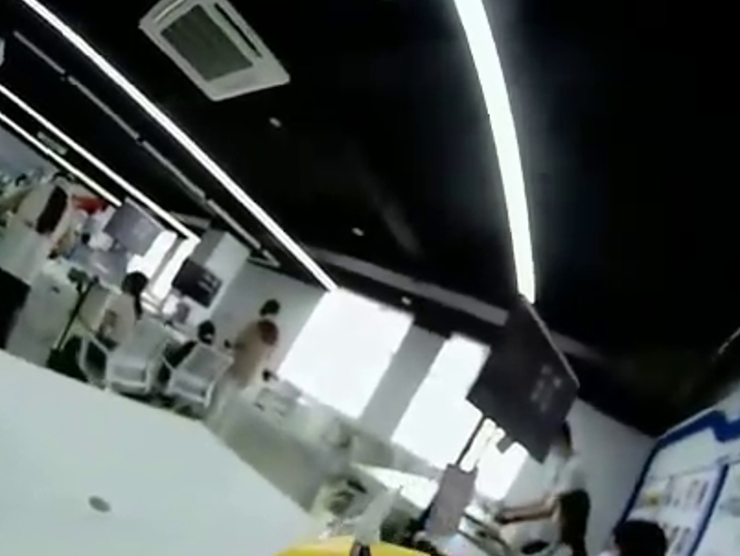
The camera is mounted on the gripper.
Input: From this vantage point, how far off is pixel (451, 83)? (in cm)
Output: 189.3
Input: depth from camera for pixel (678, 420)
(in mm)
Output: 3112
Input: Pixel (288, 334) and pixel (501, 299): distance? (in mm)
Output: 3365
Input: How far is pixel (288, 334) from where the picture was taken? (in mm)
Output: 5911
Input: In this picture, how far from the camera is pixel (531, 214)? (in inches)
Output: 84.7
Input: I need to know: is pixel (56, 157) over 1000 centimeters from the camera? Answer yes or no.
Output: No.
